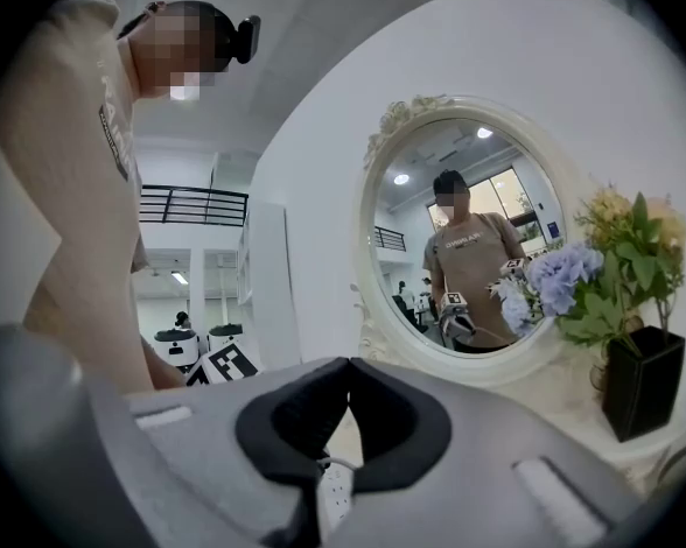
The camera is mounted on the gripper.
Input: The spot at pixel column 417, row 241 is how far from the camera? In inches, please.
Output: It's roughly 17 in from the lens.
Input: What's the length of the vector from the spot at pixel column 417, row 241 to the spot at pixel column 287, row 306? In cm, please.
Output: I'd say 92 cm.
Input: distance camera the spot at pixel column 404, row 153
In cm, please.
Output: It's 44 cm away.
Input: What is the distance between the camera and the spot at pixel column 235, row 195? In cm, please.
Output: Approximately 305 cm.
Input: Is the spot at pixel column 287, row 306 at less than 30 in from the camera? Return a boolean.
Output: false
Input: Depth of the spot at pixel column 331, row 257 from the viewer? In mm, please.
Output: It's roughly 705 mm from the lens.
